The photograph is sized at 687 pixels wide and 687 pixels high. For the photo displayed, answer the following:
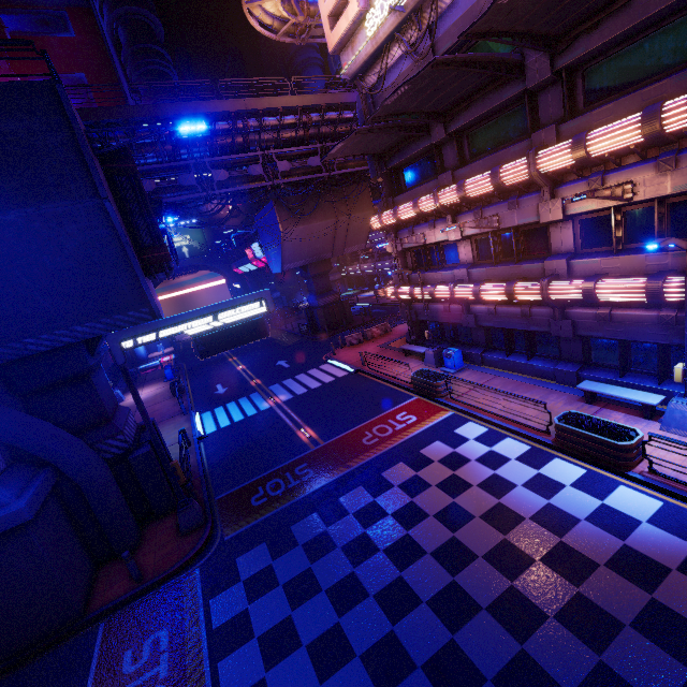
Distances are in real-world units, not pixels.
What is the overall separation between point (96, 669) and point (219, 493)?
608cm

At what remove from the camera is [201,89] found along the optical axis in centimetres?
6731

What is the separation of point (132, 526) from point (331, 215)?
28497 mm

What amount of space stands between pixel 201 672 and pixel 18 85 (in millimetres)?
14015

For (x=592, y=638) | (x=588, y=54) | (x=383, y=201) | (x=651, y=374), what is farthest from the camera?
(x=383, y=201)

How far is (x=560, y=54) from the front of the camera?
36.8 feet

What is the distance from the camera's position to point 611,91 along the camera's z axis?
11.0m

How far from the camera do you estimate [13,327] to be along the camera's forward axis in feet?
33.7

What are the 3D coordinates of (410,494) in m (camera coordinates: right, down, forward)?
(2.21, 4.98, 11.34)

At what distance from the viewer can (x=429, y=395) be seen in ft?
56.4

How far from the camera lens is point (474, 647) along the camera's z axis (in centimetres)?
688

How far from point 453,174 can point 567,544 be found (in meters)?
15.3

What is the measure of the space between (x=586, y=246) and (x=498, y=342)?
6536 millimetres

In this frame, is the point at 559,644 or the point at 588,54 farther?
the point at 588,54

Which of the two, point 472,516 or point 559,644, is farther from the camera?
point 472,516

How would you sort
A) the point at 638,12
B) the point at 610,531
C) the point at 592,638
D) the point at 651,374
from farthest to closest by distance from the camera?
1. the point at 651,374
2. the point at 638,12
3. the point at 610,531
4. the point at 592,638

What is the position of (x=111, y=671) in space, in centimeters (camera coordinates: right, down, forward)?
(-559, 789, 827)

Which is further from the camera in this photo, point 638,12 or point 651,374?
point 651,374

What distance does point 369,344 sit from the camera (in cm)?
2866

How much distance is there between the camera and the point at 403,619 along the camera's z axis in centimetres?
771

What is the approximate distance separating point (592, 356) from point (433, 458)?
814 cm

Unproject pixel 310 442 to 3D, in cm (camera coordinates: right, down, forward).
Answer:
(-154, 467, 1614)

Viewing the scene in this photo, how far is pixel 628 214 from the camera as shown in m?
11.7
